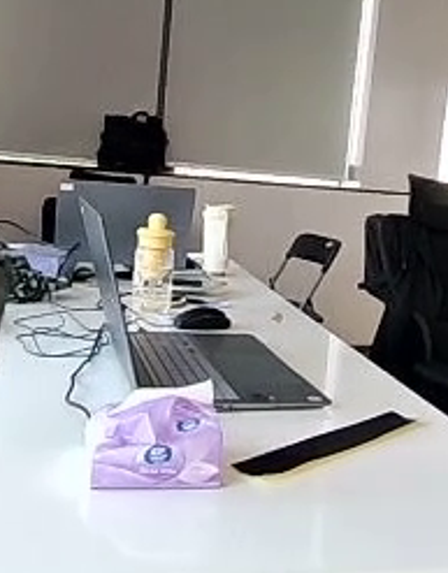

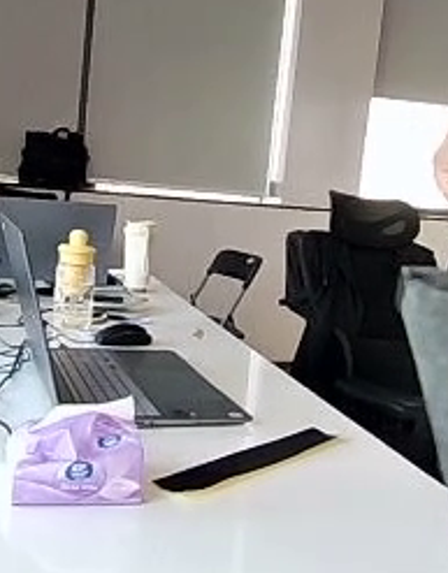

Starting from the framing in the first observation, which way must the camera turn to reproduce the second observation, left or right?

Right

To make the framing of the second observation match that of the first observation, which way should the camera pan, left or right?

Left

